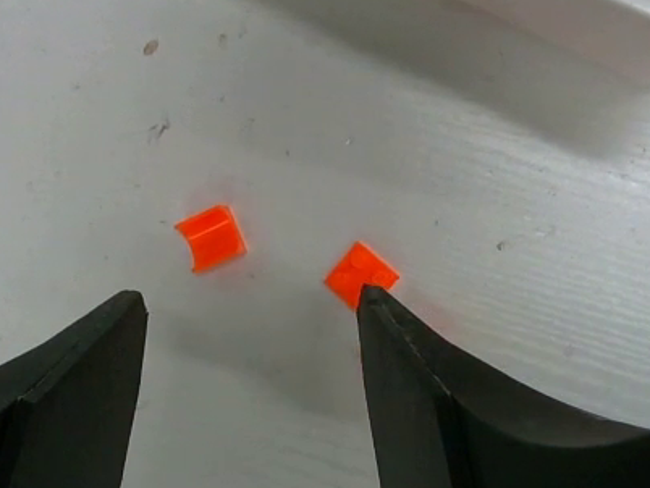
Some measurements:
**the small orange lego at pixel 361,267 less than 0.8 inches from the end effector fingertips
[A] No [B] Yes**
A

